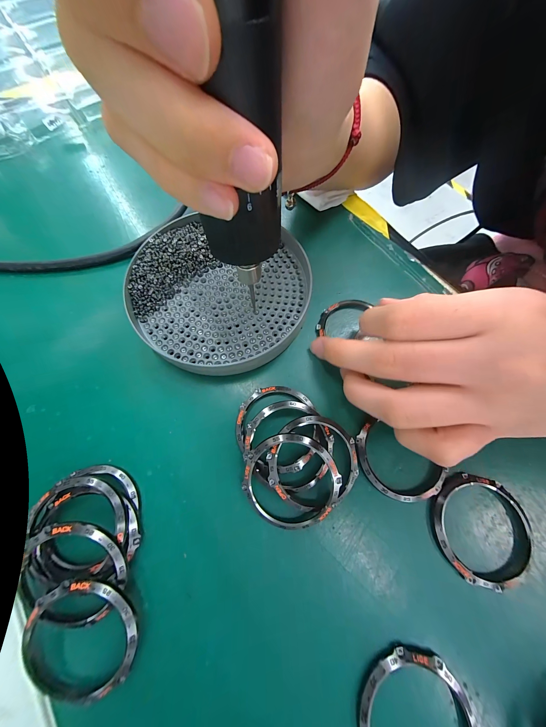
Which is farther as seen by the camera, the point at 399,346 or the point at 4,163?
the point at 4,163

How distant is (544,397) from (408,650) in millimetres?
122

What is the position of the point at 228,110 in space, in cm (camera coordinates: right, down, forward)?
(-1.1, -6.4, 6.1)

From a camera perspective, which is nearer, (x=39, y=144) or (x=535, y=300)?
(x=535, y=300)

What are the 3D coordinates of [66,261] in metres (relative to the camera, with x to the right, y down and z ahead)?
(-0.144, -0.072, 0.168)

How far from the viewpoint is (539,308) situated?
3.47 inches

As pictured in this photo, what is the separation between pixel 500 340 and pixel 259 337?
0.111m

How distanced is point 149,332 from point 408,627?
0.683 feet

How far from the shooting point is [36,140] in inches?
8.43

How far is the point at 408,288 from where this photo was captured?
0.171 meters

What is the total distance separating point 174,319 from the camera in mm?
152

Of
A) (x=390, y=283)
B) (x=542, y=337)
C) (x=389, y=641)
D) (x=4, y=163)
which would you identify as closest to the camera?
(x=542, y=337)

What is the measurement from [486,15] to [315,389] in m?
0.230

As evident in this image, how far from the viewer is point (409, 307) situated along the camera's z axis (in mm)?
103

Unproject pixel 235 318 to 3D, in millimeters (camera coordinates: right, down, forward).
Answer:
(-24, -29, 153)

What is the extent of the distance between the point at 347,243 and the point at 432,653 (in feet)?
0.774

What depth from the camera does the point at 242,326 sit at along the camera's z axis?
151mm

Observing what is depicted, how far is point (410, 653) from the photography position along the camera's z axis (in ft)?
0.341

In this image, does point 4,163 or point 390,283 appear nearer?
point 390,283

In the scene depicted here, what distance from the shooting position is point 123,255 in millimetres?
174

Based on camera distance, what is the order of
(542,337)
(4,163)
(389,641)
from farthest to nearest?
(4,163) → (389,641) → (542,337)

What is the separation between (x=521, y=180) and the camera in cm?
20.8

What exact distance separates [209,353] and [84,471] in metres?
0.090
